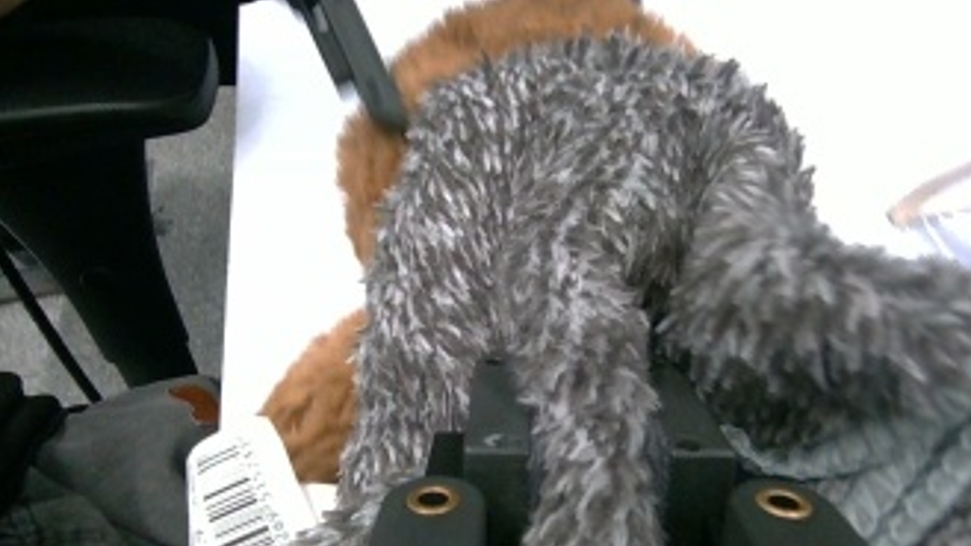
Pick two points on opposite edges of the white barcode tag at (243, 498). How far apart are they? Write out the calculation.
Real size ≈ 4.4 cm
Edge pixels: (189, 504), (303, 493)
Size in pixels = √((303 − 189)² + (504 − 493)²) = 115 px
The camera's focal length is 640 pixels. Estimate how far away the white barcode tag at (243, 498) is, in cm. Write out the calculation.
Depth = focal length × real size / size in pixels = 640 × 4.4 / 115 = 24.5 cm
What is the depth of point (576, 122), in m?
0.115
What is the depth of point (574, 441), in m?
0.076
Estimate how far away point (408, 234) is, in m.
0.121
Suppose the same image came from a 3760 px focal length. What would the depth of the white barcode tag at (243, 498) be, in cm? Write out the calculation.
Depth = focal length × real size / size in pixels = 3760 × 4.4 / 115 = 143.9 cm
